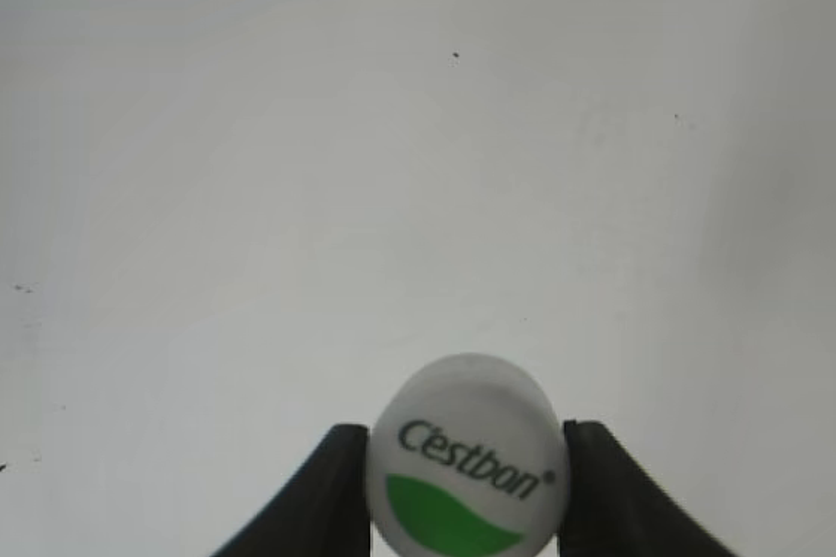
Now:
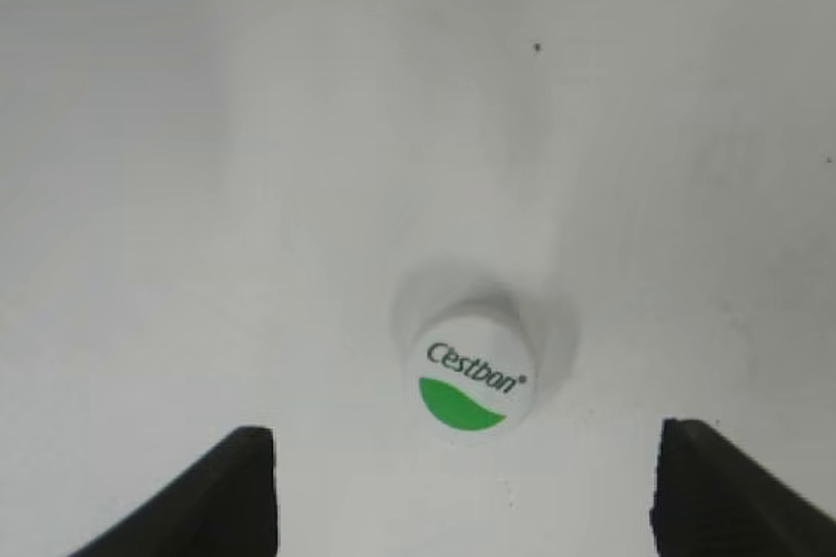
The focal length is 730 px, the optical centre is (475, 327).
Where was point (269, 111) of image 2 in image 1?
[250, 119]
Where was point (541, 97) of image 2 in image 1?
[452, 90]
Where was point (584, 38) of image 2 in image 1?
[479, 43]
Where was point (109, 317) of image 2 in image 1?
[144, 288]
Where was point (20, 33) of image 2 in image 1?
[54, 77]
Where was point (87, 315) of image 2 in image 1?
[127, 288]
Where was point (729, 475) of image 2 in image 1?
on the gripper
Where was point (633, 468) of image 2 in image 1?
[553, 362]
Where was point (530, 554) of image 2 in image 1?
hidden
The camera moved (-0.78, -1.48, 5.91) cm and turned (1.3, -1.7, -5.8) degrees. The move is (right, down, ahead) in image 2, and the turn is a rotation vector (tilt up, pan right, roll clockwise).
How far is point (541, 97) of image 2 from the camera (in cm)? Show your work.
Same point in image 1: (452, 90)
Lens distortion: small
Without the rotation = (452, 90) rotated by (-1.3, 1.7, 5.8) degrees = (497, 108)
Parallax in x = 497 − 541 = -44 px
Pixels from centre = 497 − 475 = 22 px
Depth = (focal length × move right − pixels from centre × move ahead) / parallax = (730 × (-0.78) − 22 × 5.91) / (-44) = (-569.4 − 130.02) / (-44) = -699.42 / (-44) = 15.9 cm
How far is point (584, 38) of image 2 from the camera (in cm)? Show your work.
Same point in image 1: (479, 43)
Lens distortion: small
Without the rotation = (479, 43) rotated by (-1.3, 1.7, 5.8) degrees = (528, 64)
Parallax in x = 528 − 584 = -56 px
Pixels from centre = 528 − 475 = 53 px
Depth = (focal length × move right − pixels from centre × move ahead) / parallax = (730 × (-0.78) − 53 × 5.91) / (-56) = (-569.4 − 313.23) / (-56) = -882.63 / (-56) = 15.8 cm
